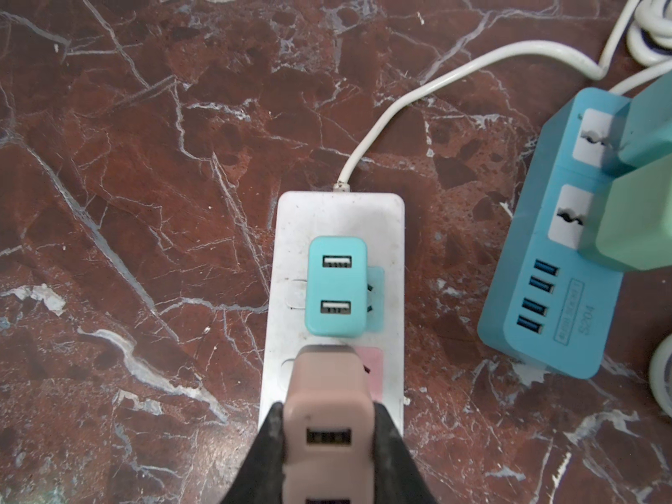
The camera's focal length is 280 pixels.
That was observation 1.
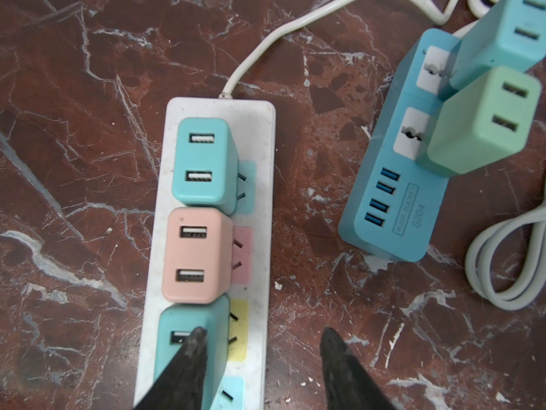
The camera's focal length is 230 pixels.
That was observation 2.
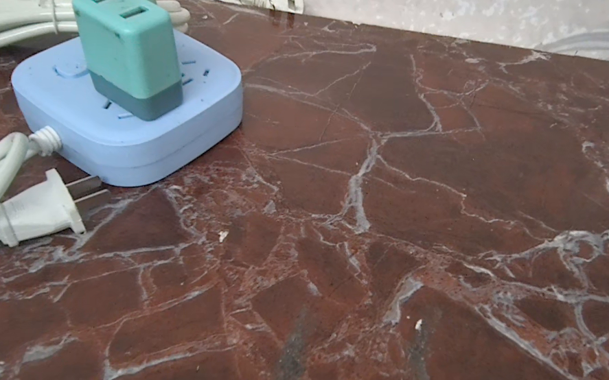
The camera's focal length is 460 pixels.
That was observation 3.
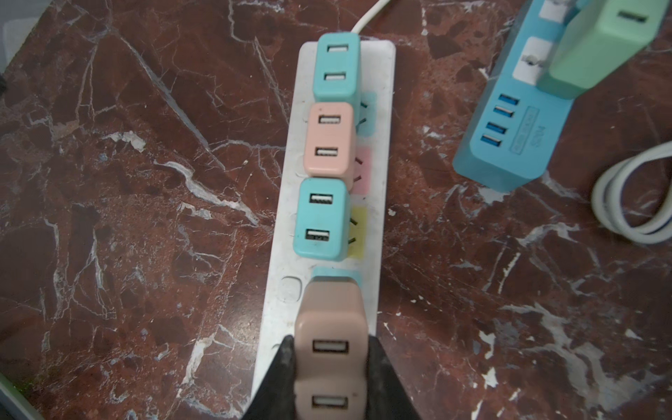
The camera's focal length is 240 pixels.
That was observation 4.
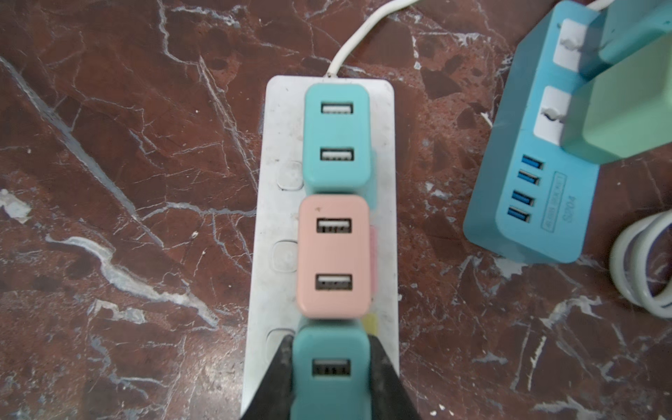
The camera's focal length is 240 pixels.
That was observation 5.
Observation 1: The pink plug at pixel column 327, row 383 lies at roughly 8.5 centimetres from the camera.
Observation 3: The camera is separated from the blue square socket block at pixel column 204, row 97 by 25.7 centimetres.
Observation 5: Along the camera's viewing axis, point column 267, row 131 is 13.9 centimetres out.
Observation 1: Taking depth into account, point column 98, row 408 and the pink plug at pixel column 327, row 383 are 20.0 centimetres apart.
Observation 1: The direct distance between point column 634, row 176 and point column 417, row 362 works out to 14.2 centimetres.
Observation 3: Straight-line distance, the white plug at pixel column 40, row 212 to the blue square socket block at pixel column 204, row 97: 9.2 centimetres.
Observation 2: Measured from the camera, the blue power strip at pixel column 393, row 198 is 15.8 centimetres away.
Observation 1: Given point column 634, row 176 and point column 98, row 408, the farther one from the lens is point column 98, row 408.
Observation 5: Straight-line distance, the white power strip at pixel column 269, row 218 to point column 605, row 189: 23.2 centimetres.
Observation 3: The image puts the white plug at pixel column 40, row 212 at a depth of 21.6 centimetres.
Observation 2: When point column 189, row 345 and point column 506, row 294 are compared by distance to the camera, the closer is point column 189, row 345.
